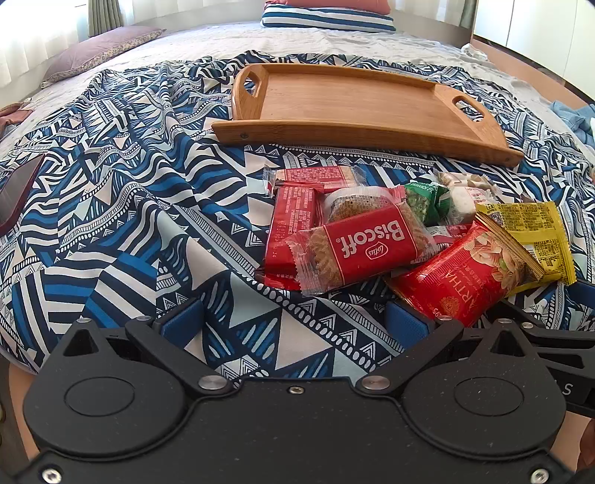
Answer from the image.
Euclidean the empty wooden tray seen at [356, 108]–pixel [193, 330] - 31.6cm
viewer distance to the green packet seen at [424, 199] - 17.5cm
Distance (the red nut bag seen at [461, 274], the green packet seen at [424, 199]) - 6.7cm
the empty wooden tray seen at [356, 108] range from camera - 32.4cm
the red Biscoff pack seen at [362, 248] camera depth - 14.7cm
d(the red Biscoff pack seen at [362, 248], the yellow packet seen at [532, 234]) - 14.2cm
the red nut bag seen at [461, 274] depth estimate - 12.4cm
